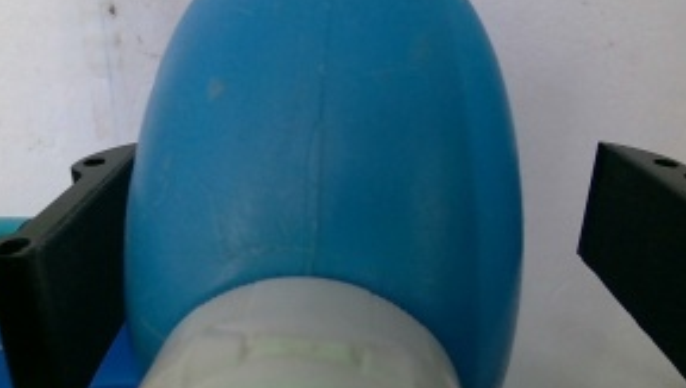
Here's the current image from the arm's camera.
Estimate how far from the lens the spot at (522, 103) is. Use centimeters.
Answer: 21.7
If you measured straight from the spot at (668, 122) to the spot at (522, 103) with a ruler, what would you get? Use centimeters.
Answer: 6.1
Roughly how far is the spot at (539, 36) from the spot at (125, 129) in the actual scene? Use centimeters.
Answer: 18.1
